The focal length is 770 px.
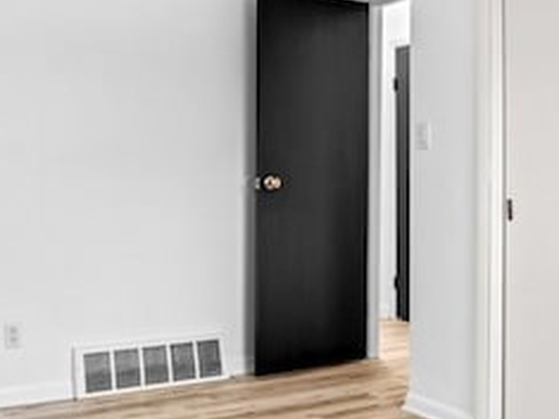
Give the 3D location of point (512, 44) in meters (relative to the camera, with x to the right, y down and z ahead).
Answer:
(0.93, -0.67, 3.19)

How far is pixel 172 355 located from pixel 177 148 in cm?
108

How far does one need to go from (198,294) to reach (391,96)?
294cm

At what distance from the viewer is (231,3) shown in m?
4.19

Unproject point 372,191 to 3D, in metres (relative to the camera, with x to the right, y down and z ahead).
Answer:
(0.53, -0.11, 4.61)

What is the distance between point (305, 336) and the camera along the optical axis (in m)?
4.35

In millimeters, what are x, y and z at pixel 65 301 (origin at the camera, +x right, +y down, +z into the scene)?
(-1044, 444, 3672)

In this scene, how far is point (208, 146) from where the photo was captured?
4.14 meters

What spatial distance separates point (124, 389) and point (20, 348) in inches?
22.1

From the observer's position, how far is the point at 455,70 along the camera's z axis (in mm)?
3340

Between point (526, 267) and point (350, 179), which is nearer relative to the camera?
point (526, 267)

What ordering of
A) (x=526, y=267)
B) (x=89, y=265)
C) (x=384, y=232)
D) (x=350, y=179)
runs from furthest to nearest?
(x=384, y=232) → (x=350, y=179) → (x=89, y=265) → (x=526, y=267)

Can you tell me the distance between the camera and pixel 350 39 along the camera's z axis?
4.49 metres

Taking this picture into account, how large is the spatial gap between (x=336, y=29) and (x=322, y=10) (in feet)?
0.46

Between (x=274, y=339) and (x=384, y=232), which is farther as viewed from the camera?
(x=384, y=232)

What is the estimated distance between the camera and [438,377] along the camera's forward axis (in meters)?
3.46

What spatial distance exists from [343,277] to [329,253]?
175mm

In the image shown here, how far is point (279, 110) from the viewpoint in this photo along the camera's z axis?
13.8 feet

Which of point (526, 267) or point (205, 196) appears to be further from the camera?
point (205, 196)

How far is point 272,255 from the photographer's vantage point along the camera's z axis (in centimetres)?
421

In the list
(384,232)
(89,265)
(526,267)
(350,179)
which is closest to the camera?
(526,267)

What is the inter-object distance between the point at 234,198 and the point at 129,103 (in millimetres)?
788

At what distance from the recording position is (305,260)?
434cm
